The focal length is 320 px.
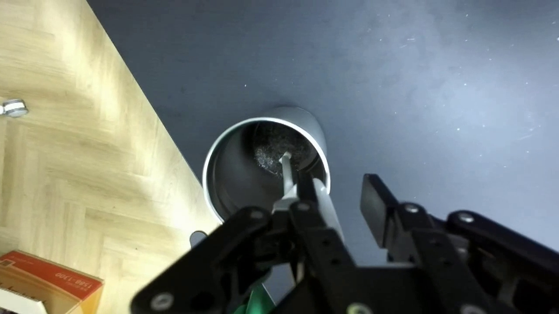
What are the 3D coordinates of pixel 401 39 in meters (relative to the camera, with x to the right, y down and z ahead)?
(0.150, -0.150, 0.400)

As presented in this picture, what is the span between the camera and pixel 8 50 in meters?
1.226

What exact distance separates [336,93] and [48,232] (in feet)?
4.754

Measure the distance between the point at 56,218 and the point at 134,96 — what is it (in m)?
0.623

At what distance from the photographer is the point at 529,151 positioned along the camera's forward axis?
408 millimetres

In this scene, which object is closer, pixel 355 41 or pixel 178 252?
pixel 355 41

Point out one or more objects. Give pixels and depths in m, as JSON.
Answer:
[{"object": "floor", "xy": [108, 152], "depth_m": 1.256}]

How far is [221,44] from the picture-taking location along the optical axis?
42.4cm

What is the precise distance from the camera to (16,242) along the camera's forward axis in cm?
136.5

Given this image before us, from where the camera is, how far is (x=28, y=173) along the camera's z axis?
130.5 cm

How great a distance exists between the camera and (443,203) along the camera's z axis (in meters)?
0.432

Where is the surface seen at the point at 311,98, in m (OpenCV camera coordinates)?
(0.040, -0.080, 0.425)

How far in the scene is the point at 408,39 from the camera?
399 millimetres

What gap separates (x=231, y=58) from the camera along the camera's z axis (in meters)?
0.426

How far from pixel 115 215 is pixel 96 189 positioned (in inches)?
5.01

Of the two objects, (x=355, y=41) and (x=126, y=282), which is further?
(x=126, y=282)

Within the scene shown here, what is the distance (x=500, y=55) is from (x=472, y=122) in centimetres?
8.6

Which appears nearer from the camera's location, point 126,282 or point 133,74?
point 133,74
